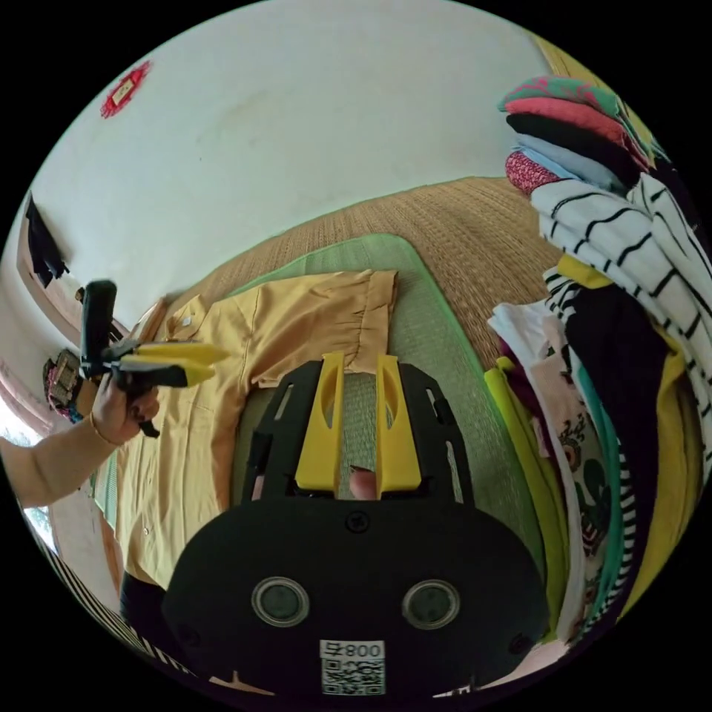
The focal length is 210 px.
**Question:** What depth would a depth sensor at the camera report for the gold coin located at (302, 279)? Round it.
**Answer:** Gold coin not visible

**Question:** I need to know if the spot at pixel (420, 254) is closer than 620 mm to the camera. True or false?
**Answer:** True

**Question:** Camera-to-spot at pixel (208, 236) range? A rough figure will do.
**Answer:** 615 mm

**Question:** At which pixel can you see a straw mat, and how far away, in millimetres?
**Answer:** (460, 230), 383 mm

